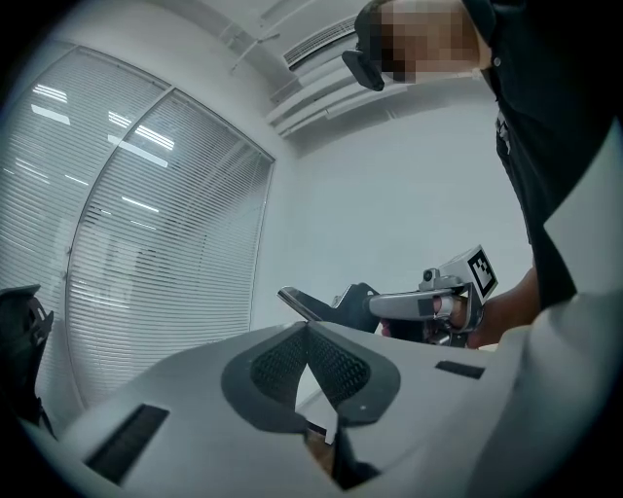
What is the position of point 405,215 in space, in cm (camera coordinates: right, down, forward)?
(53.2, -18.9, 74.5)

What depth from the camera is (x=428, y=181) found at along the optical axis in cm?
69.5

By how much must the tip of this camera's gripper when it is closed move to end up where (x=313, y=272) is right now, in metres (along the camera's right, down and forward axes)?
(0.004, 0.104, 0.832)

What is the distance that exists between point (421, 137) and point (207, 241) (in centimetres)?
161.5

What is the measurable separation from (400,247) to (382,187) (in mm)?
400

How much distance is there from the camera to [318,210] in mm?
1028

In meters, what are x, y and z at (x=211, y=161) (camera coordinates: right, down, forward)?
(-0.719, -0.624, 0.843)

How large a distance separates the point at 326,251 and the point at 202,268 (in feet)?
2.575

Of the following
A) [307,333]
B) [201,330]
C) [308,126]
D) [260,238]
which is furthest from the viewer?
[308,126]

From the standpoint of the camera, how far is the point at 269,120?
1.132 m

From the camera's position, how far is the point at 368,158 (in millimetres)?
923

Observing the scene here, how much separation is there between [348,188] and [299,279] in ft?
2.337

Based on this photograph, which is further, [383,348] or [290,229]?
[290,229]

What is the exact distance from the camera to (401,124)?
0.835 meters

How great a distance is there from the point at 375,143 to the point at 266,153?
0.907 metres

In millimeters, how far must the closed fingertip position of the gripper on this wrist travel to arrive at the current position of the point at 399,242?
787

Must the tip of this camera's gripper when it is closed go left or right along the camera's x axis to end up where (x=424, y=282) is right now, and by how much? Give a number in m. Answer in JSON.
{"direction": "right", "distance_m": 0.173}

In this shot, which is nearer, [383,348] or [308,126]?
[383,348]

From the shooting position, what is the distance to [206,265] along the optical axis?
0.802m

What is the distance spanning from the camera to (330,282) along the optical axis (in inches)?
34.48

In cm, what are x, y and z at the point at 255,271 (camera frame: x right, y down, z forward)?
(-40.9, 16.9, 101.9)

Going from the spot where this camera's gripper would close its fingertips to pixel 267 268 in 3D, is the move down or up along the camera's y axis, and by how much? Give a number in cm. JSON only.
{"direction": "down", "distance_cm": 9.5}

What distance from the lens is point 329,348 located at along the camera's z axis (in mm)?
76

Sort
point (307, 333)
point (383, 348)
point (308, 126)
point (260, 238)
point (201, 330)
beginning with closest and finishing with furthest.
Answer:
point (383, 348)
point (307, 333)
point (201, 330)
point (260, 238)
point (308, 126)

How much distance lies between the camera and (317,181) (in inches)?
43.26

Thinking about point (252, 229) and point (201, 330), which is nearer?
point (201, 330)

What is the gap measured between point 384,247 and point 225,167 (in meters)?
1.222
